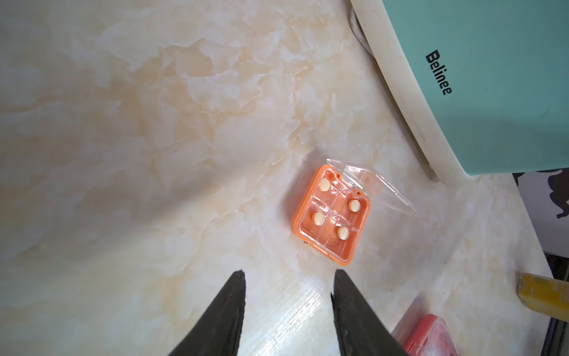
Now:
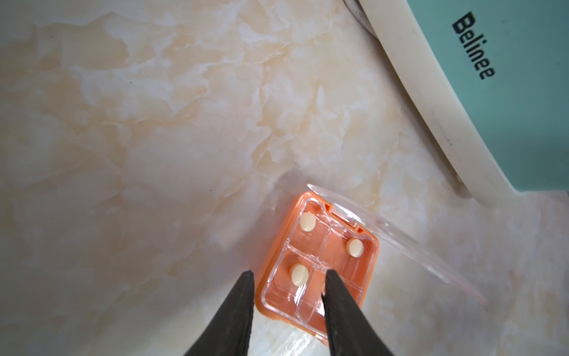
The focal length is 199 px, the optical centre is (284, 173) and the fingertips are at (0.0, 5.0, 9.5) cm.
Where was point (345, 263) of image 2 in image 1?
[347, 215]
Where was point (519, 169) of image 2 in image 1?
[469, 159]
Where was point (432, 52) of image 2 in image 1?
[412, 73]
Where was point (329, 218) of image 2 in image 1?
[338, 184]
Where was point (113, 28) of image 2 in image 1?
[204, 49]
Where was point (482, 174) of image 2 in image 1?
[445, 162]
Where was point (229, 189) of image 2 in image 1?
[274, 160]
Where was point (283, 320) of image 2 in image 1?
[309, 243]
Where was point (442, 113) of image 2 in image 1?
[418, 117]
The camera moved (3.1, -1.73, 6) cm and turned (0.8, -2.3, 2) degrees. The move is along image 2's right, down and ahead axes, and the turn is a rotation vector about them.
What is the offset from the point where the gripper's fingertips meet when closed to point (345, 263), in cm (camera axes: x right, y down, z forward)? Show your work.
Match in image 1: (347, 215)
Lens distortion: small
Without the rotation = (347, 215) rotated by (-0.8, 2.3, -2) degrees = (358, 216)
Shift in y = 216 - 263 = -47 px
Pixels from centre = 216 - 173 = 43 px
Depth = (focal length * move down - pixels from centre * move ahead) / shift = (199 * (-1.73) - 43 * 6) / (-47) = (-344.27 - 258) / (-47) = -602.27 / (-47) = 12.8 cm
Right of the camera ~ 3.9 cm
Down from the camera ~ 5.4 cm
Offset = (right, down, depth) - fingertips = (3.9, 5.4, 12.8) - (0.0, 5.0, 9.5) = (3.9, 0.4, 3.3) cm
Would closing now pinch that exact spot? no
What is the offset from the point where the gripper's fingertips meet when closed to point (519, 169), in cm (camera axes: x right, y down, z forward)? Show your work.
Match in image 1: (469, 159)
Lens distortion: small
Without the rotation = (469, 159) rotated by (-0.8, 2.3, -2) degrees = (484, 154)
Shift in x = 484 - 519 = -35 px
Pixels from centre = 484 - 284 = 200 px
Depth = (focal length * move right - pixels from centre * move ahead) / shift = (199 * 3.1 - 200 * 6) / (-35) = (616.9 - 1200) / (-35) = -583.1 / (-35) = 16.7 cm
Right of the camera = (x - centre x) * depth / focal length = (519 - 284) * 16.7 / 199 = 19.7 cm
Down from the camera = (y - centre y) * depth / focal length = (169 - 173) * 16.7 / 199 = -0.3 cm
Offset = (right, down, depth) - fingertips = (19.7, -0.3, 16.7) - (0.0, 5.0, 9.5) = (19.7, -5.3, 7.2) cm
Would closing now pinch that exact spot? no
